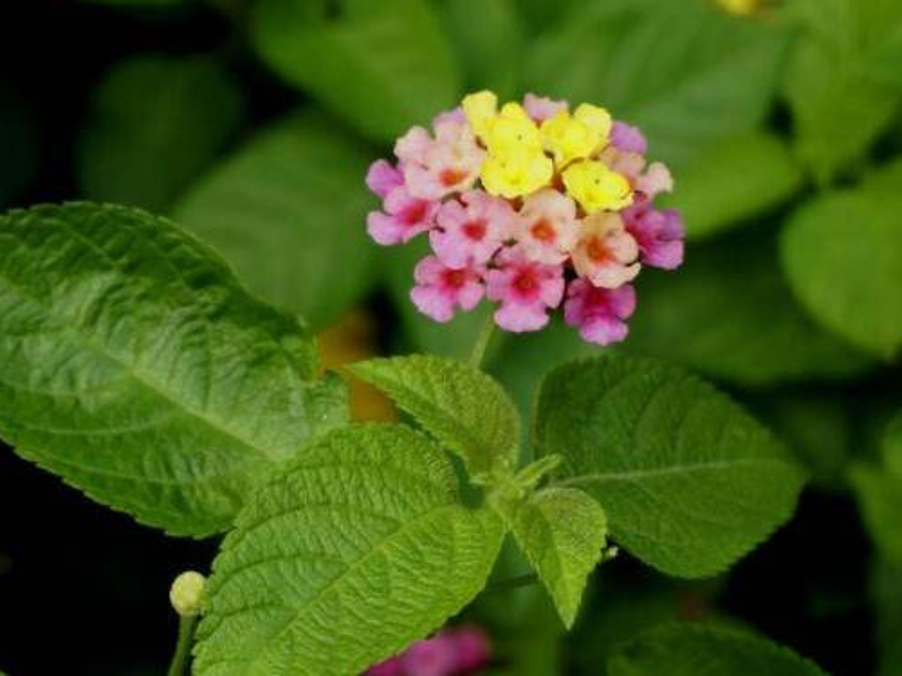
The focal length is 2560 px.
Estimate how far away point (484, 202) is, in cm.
26.2
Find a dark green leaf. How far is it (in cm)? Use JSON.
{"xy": [127, 361], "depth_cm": 27.8}
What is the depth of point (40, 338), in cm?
27.8
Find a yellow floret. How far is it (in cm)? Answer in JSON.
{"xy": [576, 134], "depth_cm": 26.3}
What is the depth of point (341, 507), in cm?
25.4
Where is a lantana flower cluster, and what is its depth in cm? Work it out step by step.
Location: (529, 215)
Endpoints: (367, 179), (681, 244)
Apparent span = √((681 - 367)² + (244 - 179)²) = 321 px
Actual span ≈ 3.3 cm
Distance from the camera = focal length · actual span / apparent span = 2560 · 3.3 / 321 = 26.3 cm
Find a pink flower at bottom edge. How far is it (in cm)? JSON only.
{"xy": [524, 291], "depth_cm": 26.4}
